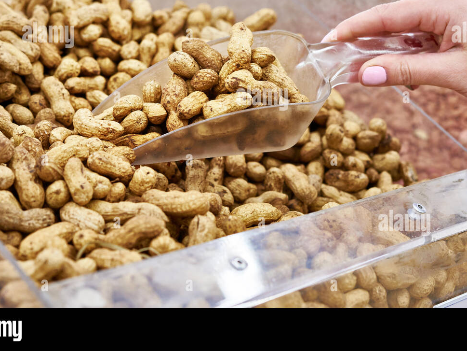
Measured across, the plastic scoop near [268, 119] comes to 8.6 centimeters.
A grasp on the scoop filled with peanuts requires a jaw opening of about 9.3 centimeters.
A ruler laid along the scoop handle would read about 9.3 centimeters.
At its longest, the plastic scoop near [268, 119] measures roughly 23.4 centimeters.
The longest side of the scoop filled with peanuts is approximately 24.8 centimeters.
